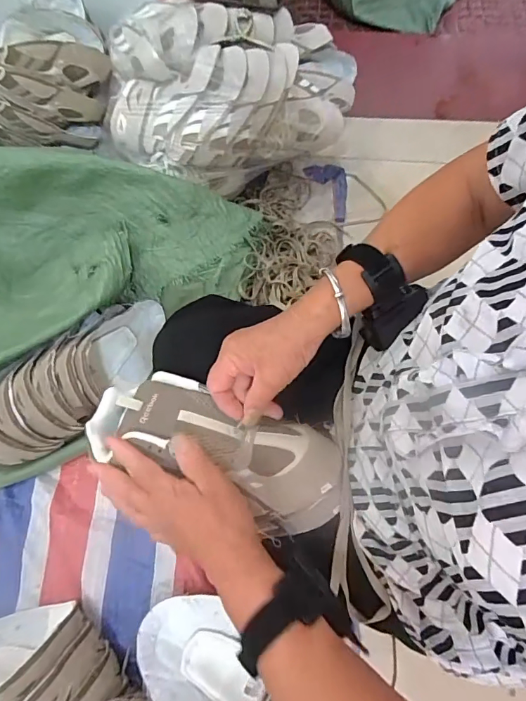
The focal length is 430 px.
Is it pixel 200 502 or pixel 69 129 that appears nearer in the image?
pixel 200 502

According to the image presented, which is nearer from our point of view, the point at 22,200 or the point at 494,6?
the point at 22,200

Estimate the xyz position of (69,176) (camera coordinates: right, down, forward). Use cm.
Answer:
(-36.6, -32.9, 80.5)

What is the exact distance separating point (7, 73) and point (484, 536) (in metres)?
1.002

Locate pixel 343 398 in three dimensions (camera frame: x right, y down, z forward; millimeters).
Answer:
(83, 49, 437)

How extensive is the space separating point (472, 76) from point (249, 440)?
128.1cm

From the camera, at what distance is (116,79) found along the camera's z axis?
80.0 centimetres

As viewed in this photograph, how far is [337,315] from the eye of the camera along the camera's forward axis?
0.368 meters

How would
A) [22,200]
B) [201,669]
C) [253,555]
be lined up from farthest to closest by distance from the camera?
[22,200], [201,669], [253,555]

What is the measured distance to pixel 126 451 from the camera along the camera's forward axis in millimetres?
376

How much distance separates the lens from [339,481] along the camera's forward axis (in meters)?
0.377

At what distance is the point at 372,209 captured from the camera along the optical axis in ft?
3.238

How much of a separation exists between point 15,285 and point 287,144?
0.616 meters

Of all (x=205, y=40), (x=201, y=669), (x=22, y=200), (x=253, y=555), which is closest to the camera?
(x=253, y=555)

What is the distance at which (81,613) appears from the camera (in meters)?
0.696

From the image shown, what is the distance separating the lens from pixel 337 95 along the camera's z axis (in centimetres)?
90.7

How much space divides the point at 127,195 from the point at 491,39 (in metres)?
1.218

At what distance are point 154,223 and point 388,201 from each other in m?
0.603

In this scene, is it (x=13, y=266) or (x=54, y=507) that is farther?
(x=13, y=266)

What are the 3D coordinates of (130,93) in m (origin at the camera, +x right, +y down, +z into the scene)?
(-0.246, -0.479, 0.788)

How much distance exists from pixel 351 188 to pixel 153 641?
990mm

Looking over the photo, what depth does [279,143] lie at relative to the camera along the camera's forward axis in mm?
865

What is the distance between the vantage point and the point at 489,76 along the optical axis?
1.151 metres
